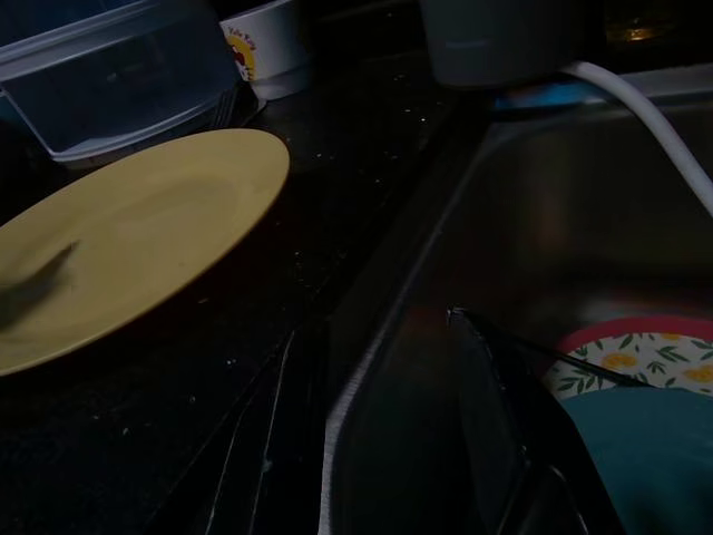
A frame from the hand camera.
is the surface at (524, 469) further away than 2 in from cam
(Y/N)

Y

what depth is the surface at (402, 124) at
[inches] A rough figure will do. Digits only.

12

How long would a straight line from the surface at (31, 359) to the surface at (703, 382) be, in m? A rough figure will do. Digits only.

0.40

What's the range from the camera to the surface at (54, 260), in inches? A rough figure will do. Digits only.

11

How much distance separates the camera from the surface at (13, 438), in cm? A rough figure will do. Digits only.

17

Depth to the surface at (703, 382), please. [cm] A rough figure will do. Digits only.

31

